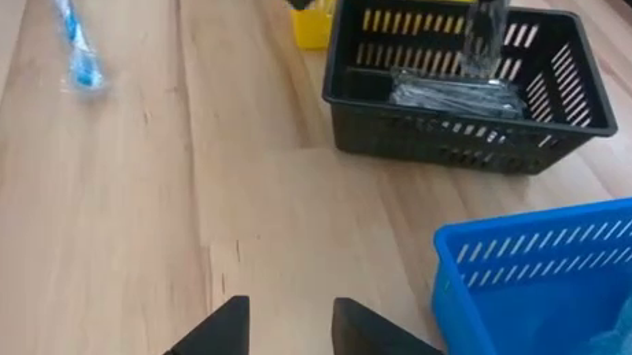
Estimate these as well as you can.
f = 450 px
Question: In the eye-in-hand camera, how far vertically is the silver tube at pixel (483, 30) from the gripper's approach line in inches?
Answer: up 3.2

Question: The gripper tips — how far from the black bin at pixel (466, 84) in inches? Digits only.
Answer: 10.8

Question: How far does the arm still need to advance before the fingertips are even with the light-blue toothbrush at pixel (76, 50) in inches? Digits only.
Answer: 10.8

Question: How much does the wrist need to advance for the fingertips to be even with the silver tube at pixel (483, 30) in inches? Digits only.
Answer: 8.8

Question: Could you estimate how far the blue bin at pixel (535, 277) is from the fingertips of the gripper in inches? Digits only.
Answer: 7.3

Question: need to line up on the light-blue toothbrush at pixel (76, 50), how much each way
(Unit: inches)
Answer: left 5.9 and up 2.8

Question: Is the silver tube at pixel (483, 30) positioned to the left or right of the gripper in this frame?
Answer: right

